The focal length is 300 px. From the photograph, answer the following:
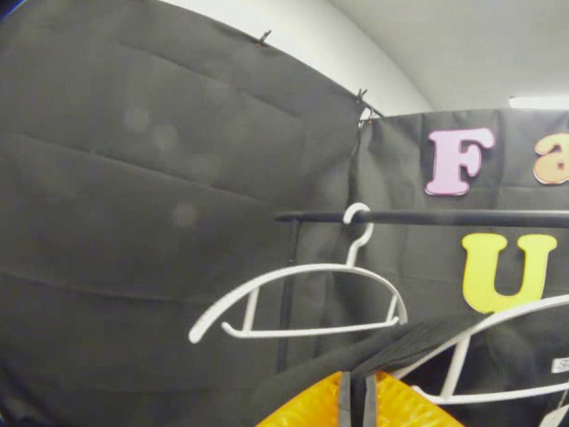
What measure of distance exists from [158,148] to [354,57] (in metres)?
1.427

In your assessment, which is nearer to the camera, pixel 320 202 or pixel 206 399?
pixel 206 399

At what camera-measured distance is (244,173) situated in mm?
1017

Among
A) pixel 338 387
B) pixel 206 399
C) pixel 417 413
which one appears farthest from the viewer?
pixel 206 399

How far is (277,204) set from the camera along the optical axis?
108.6cm

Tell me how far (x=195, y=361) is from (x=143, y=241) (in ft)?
1.583

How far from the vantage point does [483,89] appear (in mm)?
1791

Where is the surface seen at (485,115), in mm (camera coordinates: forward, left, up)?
(917, -779, 470)

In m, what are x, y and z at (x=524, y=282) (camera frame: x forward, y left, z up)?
(0.621, -0.690, -0.232)

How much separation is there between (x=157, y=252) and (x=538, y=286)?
1142 millimetres

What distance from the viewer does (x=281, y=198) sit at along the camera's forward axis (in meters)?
1.100

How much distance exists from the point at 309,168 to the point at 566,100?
2.189m

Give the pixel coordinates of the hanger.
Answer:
[458,366]

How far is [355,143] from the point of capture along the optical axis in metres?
1.344

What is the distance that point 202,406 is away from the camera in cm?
83.4

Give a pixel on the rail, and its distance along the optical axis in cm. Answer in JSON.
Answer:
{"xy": [518, 218], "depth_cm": 21.4}

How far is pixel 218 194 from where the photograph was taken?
0.959 metres

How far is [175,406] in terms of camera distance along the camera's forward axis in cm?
78.8

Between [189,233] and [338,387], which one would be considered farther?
[189,233]
